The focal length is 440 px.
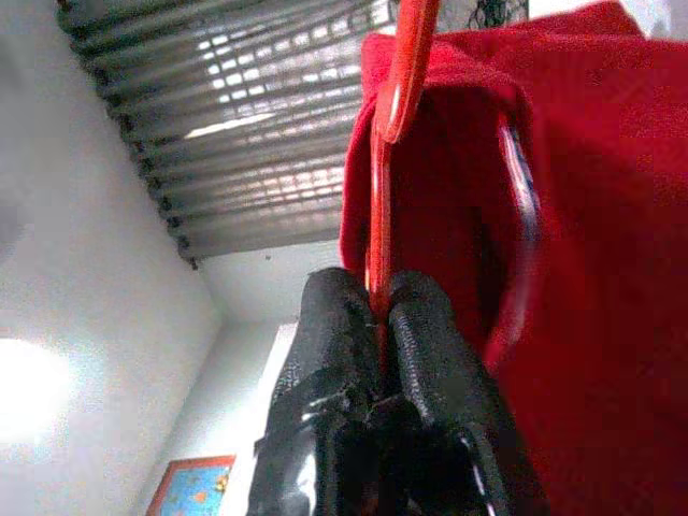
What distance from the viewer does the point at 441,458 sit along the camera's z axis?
5.6cm

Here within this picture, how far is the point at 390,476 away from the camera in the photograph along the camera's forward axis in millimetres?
60

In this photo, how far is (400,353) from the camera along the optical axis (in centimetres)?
6.8

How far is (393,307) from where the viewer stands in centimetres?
7.8

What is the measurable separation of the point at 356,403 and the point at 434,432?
1.1 centimetres

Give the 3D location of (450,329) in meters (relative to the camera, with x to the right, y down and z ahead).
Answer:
(0.017, 0.012, 0.071)

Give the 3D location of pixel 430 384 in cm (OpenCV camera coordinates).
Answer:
(1.2, 1.9, 6.1)

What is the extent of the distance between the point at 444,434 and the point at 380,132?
0.196 feet

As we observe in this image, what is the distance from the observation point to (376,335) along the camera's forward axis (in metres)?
0.075

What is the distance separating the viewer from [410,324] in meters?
0.071

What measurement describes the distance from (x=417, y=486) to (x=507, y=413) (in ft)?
0.053

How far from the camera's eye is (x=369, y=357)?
0.220ft

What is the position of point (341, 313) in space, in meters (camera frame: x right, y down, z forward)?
(-0.001, 0.010, 0.071)

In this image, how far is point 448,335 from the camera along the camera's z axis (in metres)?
0.069

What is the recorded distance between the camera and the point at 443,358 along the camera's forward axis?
0.065 m
